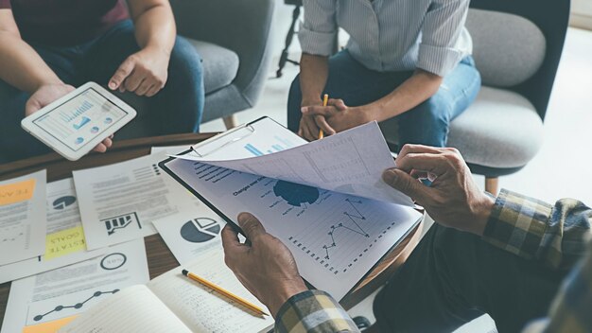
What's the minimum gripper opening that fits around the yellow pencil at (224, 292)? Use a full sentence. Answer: Measured across, the yellow pencil at (224, 292) comes to 0.3 inches.
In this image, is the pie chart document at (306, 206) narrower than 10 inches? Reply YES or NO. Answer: YES
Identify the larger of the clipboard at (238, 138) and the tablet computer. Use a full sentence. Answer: The larger object between the clipboard at (238, 138) and the tablet computer turns out to be the clipboard.
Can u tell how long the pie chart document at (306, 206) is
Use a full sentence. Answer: The longest side of the pie chart document at (306, 206) is approximately 13.5 inches.
